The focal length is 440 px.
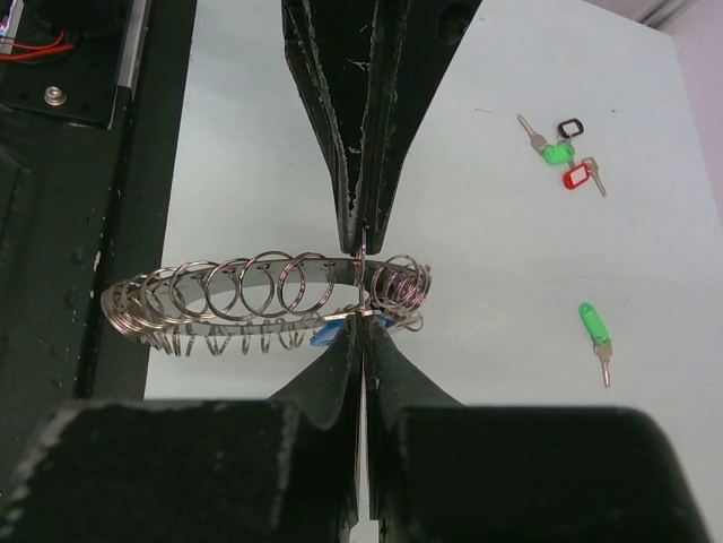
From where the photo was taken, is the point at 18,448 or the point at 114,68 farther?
the point at 114,68

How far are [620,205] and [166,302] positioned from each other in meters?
0.546

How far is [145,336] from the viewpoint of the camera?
0.191m

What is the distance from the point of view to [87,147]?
334 millimetres

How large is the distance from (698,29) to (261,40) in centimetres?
66.3

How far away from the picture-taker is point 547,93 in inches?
21.62

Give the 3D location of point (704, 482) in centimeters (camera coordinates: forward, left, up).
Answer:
(46.9, -36.2, -22.3)

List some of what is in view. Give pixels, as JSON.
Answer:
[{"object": "blue-tagged key", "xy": [325, 335]}]

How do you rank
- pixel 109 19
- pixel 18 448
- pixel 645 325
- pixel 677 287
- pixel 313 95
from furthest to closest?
1. pixel 677 287
2. pixel 645 325
3. pixel 109 19
4. pixel 18 448
5. pixel 313 95

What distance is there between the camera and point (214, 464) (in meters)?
0.032

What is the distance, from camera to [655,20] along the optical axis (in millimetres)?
698

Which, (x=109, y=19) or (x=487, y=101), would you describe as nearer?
(x=109, y=19)

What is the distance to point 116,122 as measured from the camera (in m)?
0.347

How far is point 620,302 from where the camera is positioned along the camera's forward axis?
0.498 m

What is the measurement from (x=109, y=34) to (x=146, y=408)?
1.419 ft

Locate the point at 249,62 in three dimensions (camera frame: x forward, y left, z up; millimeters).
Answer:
(406, 109, 196)

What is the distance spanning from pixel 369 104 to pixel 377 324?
62 mm

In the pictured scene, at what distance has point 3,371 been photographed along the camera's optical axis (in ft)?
0.919
